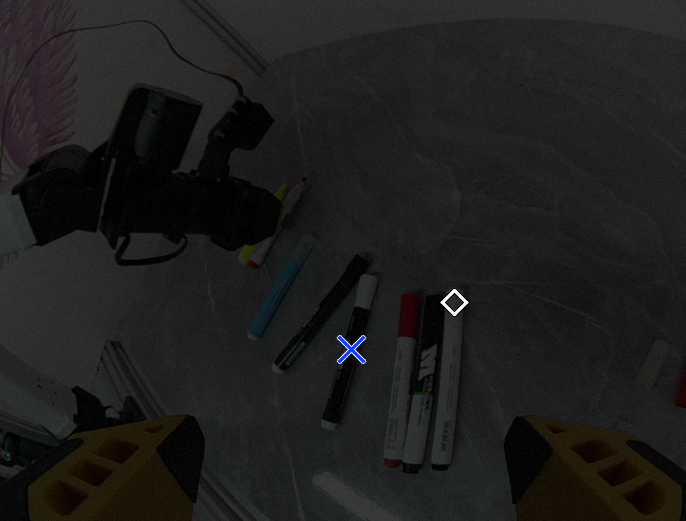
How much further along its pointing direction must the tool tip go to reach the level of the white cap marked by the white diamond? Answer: 17.7 centimetres
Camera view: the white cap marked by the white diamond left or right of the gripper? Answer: Right
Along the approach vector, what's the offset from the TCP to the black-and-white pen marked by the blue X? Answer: 18.6 centimetres
